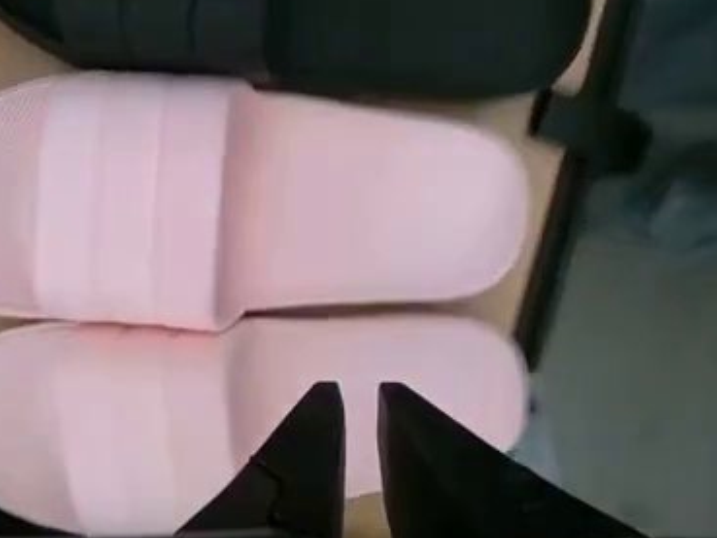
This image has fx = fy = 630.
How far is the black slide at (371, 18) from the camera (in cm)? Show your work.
Physical size ≈ 22.9 cm
Edges: (2, 18), (587, 18)
Size in the image = 587 - 2 = 585 px
Distance = focal length · physical size / size in the image = 630 · 22.9 / 585 = 24.7 cm
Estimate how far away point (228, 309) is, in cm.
26.2
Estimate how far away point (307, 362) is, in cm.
27.3
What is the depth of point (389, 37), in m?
0.248
